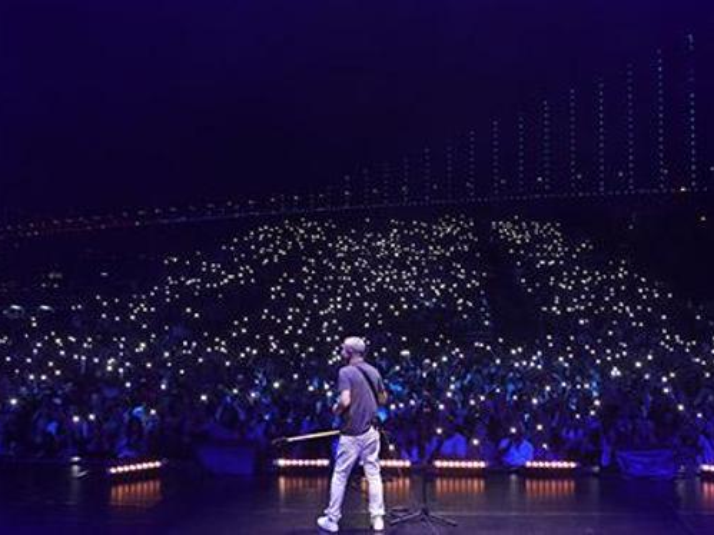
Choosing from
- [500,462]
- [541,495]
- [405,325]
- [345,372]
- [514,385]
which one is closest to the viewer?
[345,372]

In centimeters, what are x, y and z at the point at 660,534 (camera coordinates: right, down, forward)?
(242, 213, 694)

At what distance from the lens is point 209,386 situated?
1421 cm

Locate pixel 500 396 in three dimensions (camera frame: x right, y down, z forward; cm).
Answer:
(207, 188, 1277)

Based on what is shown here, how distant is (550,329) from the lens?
22.8m

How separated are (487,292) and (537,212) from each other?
22210 mm

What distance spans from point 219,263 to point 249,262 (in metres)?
1.05

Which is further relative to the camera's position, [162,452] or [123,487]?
[162,452]

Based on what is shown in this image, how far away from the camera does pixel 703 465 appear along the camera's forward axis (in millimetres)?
8972

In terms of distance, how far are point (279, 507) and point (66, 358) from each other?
34.9 feet

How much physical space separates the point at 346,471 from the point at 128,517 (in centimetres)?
211

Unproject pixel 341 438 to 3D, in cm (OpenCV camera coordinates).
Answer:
(-12, 135, 704)

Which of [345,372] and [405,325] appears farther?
[405,325]

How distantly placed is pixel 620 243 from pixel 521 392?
84.4 feet

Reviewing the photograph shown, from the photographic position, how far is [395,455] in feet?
34.2

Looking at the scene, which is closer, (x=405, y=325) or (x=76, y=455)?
(x=76, y=455)

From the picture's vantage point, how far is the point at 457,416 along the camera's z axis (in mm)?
11607

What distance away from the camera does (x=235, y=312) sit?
82.8ft

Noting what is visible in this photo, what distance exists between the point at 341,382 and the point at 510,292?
21532 mm

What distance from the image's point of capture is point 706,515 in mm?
7437

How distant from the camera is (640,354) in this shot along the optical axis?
56.4 ft

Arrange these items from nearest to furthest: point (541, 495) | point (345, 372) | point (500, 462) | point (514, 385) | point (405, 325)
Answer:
point (345, 372)
point (541, 495)
point (500, 462)
point (514, 385)
point (405, 325)

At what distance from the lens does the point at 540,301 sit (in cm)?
2526
